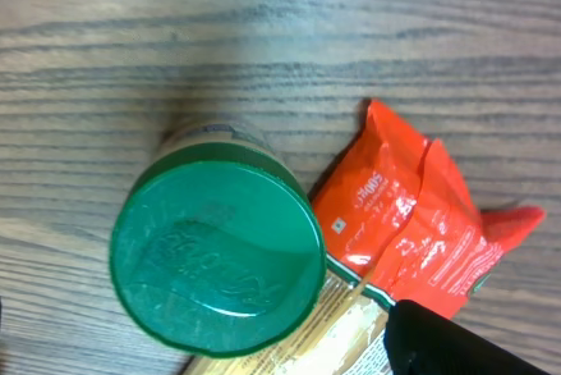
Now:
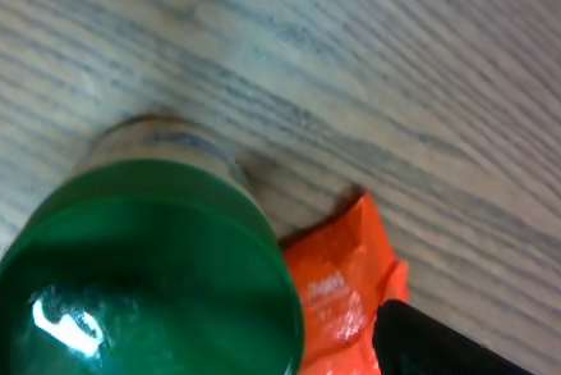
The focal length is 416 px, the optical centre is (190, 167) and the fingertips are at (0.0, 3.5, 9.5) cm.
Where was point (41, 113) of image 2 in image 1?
[109, 159]
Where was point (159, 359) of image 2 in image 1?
[229, 269]
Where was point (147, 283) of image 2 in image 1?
[195, 222]
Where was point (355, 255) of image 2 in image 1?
[381, 152]
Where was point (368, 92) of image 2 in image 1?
[335, 24]
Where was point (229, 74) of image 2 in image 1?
[223, 67]
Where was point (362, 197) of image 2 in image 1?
[370, 106]
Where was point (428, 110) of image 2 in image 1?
[392, 12]
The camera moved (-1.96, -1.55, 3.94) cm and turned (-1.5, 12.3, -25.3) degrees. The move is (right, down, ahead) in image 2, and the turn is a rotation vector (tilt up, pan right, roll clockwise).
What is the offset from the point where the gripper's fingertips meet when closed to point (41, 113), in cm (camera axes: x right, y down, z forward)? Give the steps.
In image 1: (109, 159)
Lens distortion: small
Without the rotation = (109, 159) rotated by (1.5, -12.3, 25.3) degrees = (28, 91)
Parallax in y = 91 − 113 = -22 px
Pixels from centre = 91 − 167 = -76 px
Depth = (focal length × move down − pixels from centre × move ahead) ÷ parallax = (416 × (-1.55) − (-76) × 3.94) ÷ (-22) = (-644.8 − (-299.44)) ÷ (-22) = -345.36 ÷ (-22) = 15.7 cm
Right of the camera = (x − centre x) × depth ÷ focal length = (41 − 190) × 15.7 ÷ 416 = -5.6 cm
Down from the camera = (y − centre y) × depth ÷ focal length = (113 − 167) × 15.7 ÷ 416 = -2.0 cm
Offset = (right, down, depth) − fingertips = (-5.6, -2.0, 15.7) − (0.0, 3.5, 9.5) = (-5.6, -5.5, 6.2) cm
Would closing now pinch that exact spot? no
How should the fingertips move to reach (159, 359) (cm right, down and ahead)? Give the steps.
In image 1: (229, 269)
Lens distortion: small
Without the rotation = (229, 269) rotated by (1.5, -12.3, 25.3) degrees = (97, 247)
Parallax in y = 247 − 359 = -112 px
Pixels from centre = 247 − 167 = 80 px
Depth = (focal length × move down − pixels from centre × move ahead) ÷ parallax = (416 × (-1.55) − 80 × 3.94) ÷ (-112) = (-644.8 − 315.2) ÷ (-112) = -960 ÷ (-112) = 8.6 cm
Right of the camera = (x − centre x) × depth ÷ focal length = (159 − 190) × 8.6 ÷ 416 = -0.6 cm
Down from the camera = (y − centre y) × depth ÷ focal length = (359 − 167) × 8.6 ÷ 416 = 4.0 cm
Offset = (right, down, depth) − fingertips = (-0.6, 4.0, 8.6) − (0.0, 3.5, 9.5) = (-0.6, 0.5, -0.9) cm
Would closing now pinch that exact spot? yes
